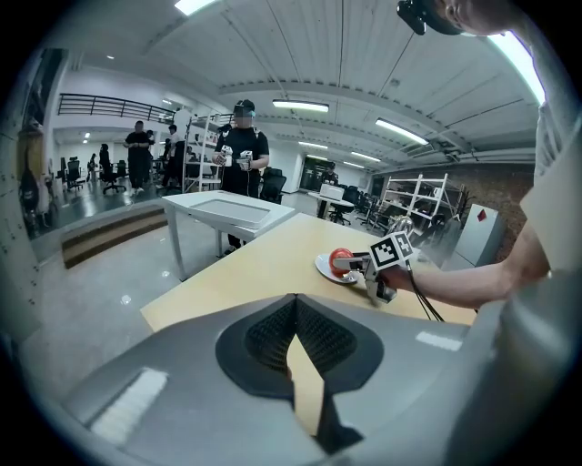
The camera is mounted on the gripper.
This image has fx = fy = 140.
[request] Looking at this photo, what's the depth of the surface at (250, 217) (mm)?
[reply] Roughly 674 mm from the viewpoint.
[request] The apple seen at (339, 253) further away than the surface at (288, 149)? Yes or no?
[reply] no
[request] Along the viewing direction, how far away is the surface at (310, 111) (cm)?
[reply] Depth: 299.0 cm.
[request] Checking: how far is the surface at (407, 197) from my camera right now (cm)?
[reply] Close to 337.0 cm.
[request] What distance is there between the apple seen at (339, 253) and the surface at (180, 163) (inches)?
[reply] That's roughly 141.9 in.
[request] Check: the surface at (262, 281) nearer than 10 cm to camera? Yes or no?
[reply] no
